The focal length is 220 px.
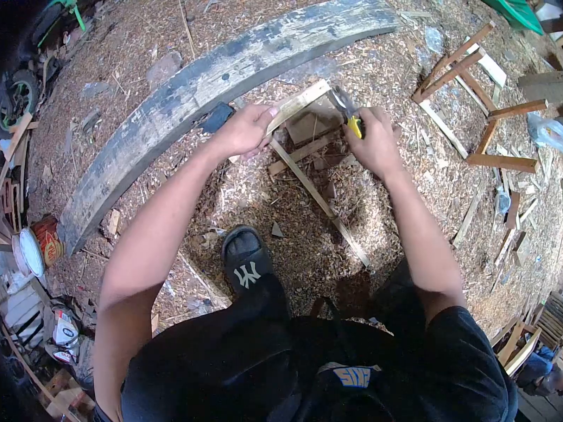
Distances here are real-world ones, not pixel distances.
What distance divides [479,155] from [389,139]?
0.31m

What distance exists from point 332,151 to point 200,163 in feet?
0.89

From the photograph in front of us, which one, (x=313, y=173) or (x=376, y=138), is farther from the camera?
(x=313, y=173)

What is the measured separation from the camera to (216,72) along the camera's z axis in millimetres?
348

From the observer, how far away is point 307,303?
0.51 m

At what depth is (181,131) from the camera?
417 mm

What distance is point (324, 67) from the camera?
0.41m

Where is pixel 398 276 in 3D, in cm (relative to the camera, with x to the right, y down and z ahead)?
(30.5, 17.4, 49.1)

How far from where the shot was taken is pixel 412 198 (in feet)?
0.97

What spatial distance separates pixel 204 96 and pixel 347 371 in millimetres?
504

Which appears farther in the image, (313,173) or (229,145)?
(313,173)

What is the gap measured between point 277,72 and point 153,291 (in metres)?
0.46

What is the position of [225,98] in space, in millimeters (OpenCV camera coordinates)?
(-120, -232, 394)

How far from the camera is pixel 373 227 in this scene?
0.47 meters

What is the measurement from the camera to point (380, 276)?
1.654 feet

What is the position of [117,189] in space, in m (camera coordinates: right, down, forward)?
(-0.424, -0.059, 0.436)

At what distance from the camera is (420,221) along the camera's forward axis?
284 millimetres

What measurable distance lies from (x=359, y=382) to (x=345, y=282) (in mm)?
315

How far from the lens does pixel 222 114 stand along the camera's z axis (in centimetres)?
40.9

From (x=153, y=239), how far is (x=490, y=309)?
118.1 cm
